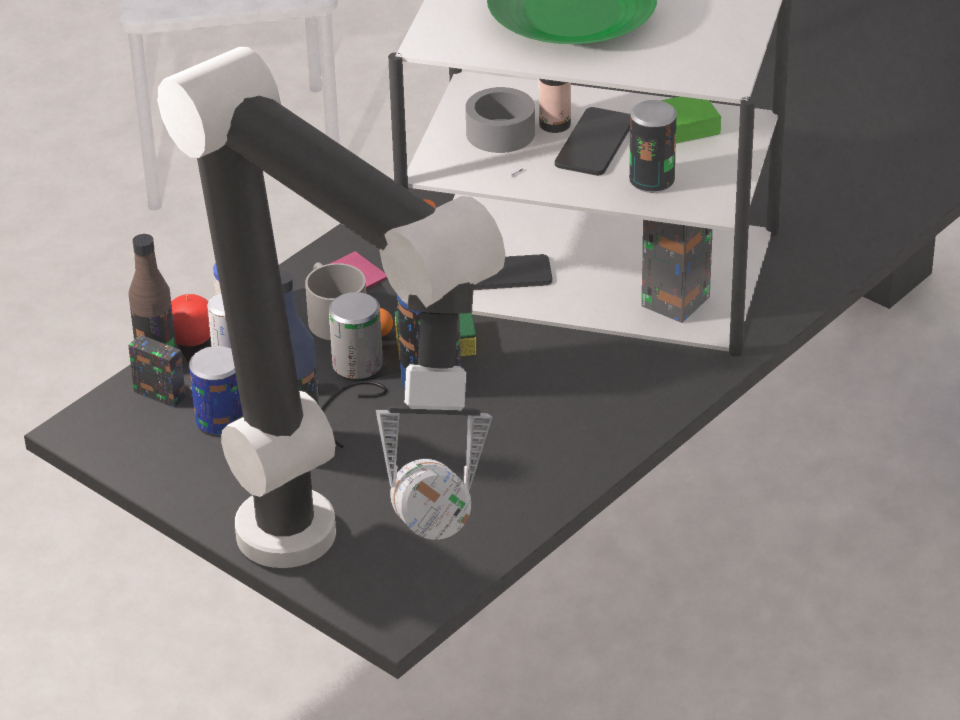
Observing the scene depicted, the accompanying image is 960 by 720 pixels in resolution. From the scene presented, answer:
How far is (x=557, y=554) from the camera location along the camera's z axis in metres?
4.97

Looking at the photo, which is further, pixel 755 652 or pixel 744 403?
pixel 744 403

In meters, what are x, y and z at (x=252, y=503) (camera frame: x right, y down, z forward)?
(-0.311, 0.196, 3.810)

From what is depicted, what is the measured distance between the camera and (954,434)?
5.20 metres

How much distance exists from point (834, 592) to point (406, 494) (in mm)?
1712

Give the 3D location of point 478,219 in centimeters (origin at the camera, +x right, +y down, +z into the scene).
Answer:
(-0.2, -16.9, 334.8)

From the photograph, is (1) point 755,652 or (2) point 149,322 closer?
(2) point 149,322

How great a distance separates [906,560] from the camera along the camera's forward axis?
494.1 centimetres

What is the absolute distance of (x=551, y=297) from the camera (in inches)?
165.33

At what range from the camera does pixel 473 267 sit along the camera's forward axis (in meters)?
3.34

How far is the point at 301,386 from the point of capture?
3844 mm

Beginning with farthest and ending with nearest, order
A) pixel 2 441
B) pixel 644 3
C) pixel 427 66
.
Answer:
1. pixel 427 66
2. pixel 2 441
3. pixel 644 3

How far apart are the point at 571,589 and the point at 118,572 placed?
806 mm

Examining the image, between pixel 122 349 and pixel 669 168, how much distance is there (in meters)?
1.76

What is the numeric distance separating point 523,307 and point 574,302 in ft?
0.25

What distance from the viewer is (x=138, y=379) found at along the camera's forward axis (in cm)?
403.4

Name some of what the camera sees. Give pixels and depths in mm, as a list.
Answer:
- phone [594, 141]: 4120 mm

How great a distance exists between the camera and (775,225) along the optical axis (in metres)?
4.31
